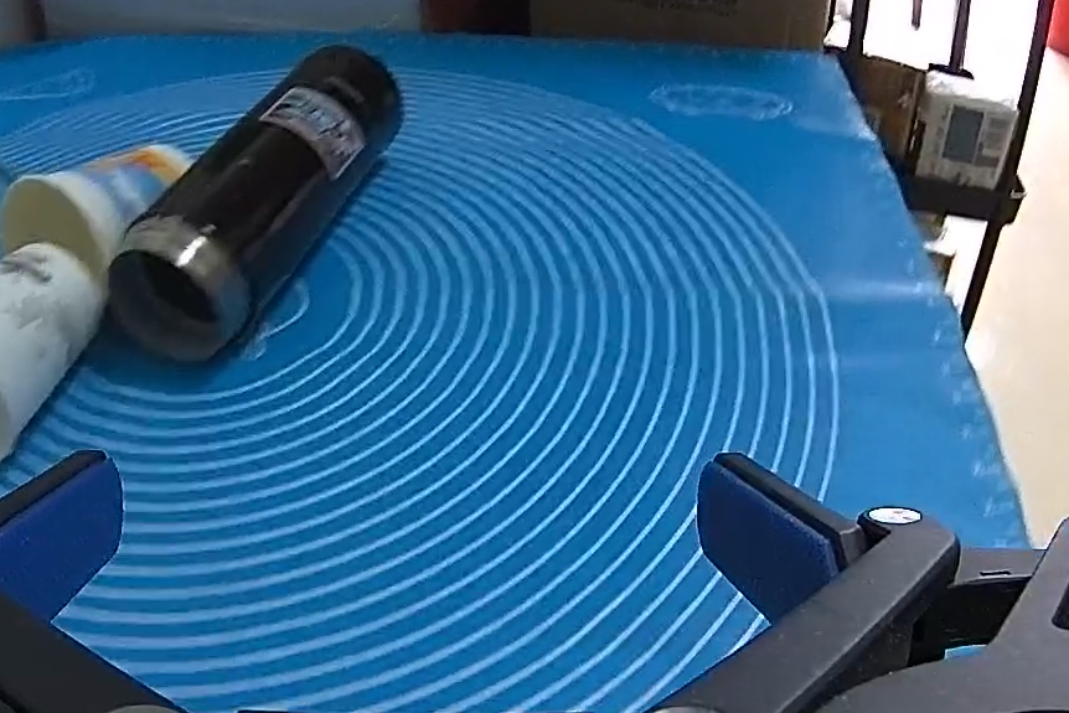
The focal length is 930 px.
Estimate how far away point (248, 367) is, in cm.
38.4
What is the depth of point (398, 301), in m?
0.418
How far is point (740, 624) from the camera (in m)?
0.261
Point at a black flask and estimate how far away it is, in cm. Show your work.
Pixel: (259, 200)
Edges: (200, 155), (315, 252)
Span in the image = sqrt((315 - 200)**2 + (252 - 155)**2) = 150 px
True span ~ 6.8 cm
Depth = focal length * true span / span in the image = 930 * 6.8 / 150 = 42.2 cm
